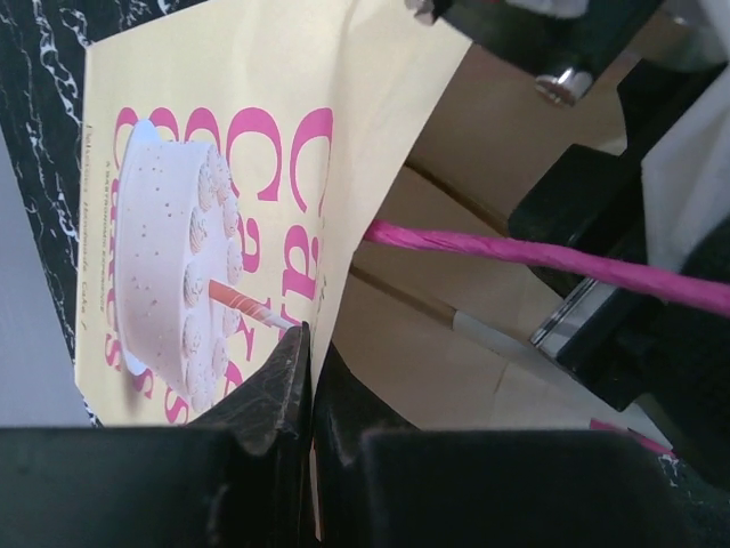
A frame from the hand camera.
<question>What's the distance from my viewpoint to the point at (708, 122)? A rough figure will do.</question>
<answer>8 centimetres</answer>
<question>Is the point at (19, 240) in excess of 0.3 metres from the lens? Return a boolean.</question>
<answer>True</answer>
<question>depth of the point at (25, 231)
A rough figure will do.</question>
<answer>49 centimetres</answer>
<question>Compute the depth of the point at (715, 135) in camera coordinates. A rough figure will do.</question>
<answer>8 centimetres</answer>
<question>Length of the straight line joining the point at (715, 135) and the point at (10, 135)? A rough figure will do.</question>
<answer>60 centimetres</answer>
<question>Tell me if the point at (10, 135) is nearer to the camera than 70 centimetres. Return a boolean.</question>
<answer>True</answer>
